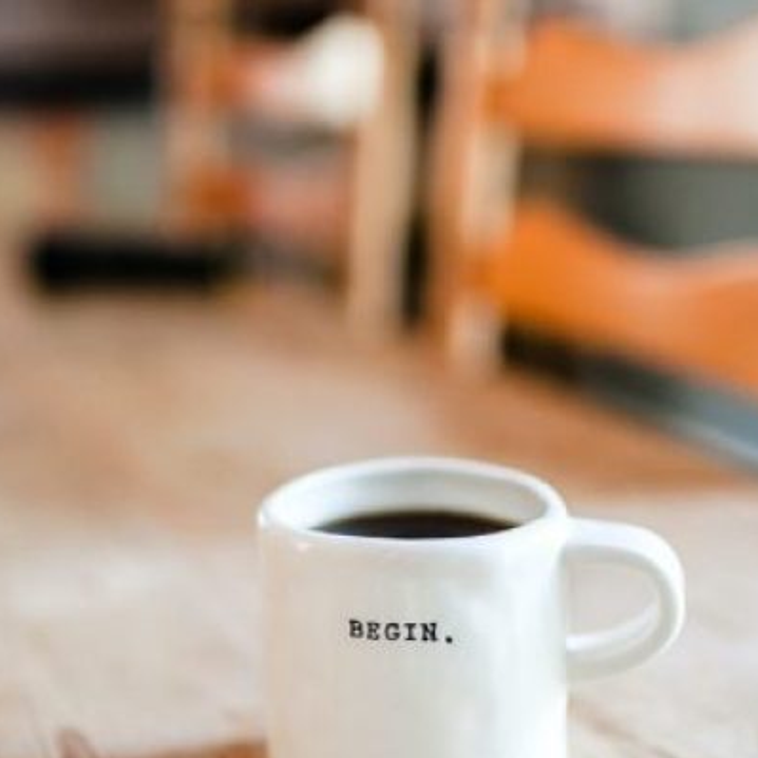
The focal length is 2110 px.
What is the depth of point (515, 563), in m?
0.59
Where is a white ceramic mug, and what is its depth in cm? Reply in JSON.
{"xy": [434, 652], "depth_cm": 59.1}
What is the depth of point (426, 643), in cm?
59.0
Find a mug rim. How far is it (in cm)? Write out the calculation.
Pixel: (413, 464)
Endpoints: (261, 506), (561, 502)
Size in pixels = sqrt((561 - 261)^2 + (506 - 502)^2) = 300 px
True size ≈ 8.9 cm
Depth = focal length * true size / size in pixels = 2110 * 8.9 / 300 = 62.6 cm
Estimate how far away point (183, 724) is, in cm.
70.0
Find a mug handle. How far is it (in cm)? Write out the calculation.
Pixel: (643, 624)
Endpoints: (620, 671), (631, 525)
Size in pixels = sqrt((631 - 620)^2 + (671 - 525)^2) = 146 px
True size ≈ 4.3 cm
Depth = focal length * true size / size in pixels = 2110 * 4.3 / 146 = 62.1 cm
